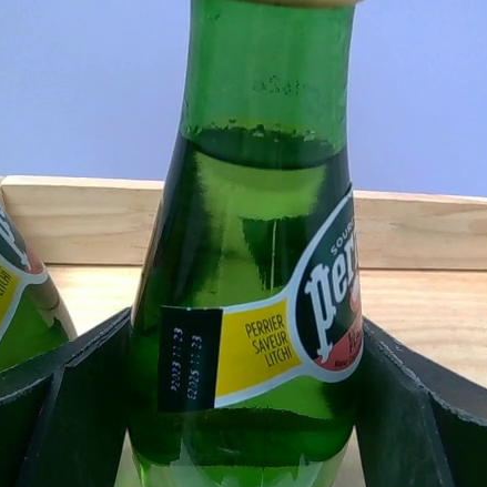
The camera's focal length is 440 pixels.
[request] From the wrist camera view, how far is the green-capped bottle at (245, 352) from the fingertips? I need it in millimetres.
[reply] 61
